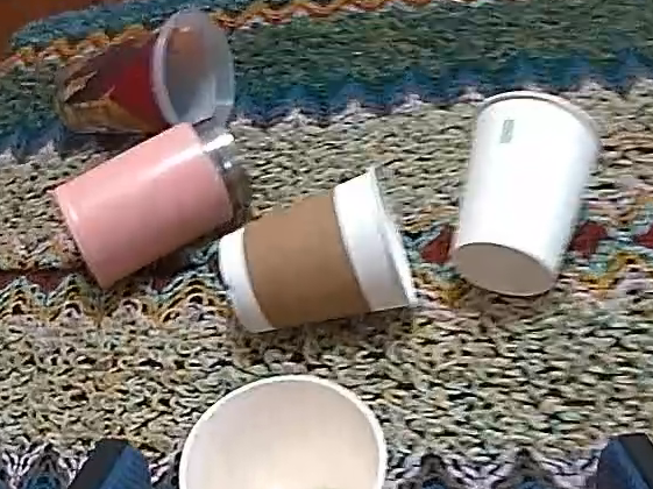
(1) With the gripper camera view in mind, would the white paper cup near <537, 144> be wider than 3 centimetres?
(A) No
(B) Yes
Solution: B
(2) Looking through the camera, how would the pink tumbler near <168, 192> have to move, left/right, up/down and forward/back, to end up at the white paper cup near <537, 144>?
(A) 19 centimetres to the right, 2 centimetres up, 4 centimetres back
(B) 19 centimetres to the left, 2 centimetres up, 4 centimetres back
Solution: A
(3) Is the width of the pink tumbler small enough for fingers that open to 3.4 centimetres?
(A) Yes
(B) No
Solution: B
